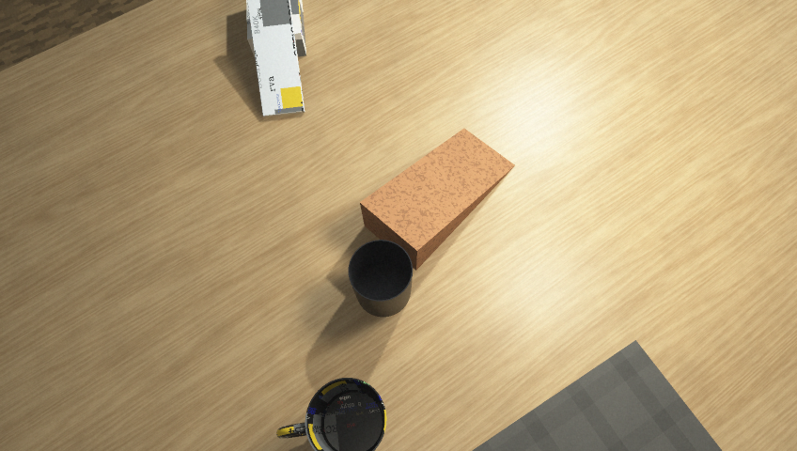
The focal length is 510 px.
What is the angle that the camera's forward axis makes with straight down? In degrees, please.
23 degrees.
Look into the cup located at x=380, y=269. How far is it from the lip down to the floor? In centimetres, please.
7.2 cm.
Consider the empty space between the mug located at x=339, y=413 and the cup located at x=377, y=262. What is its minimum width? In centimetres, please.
7.6 cm.
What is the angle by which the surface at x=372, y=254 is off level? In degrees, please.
89 degrees.
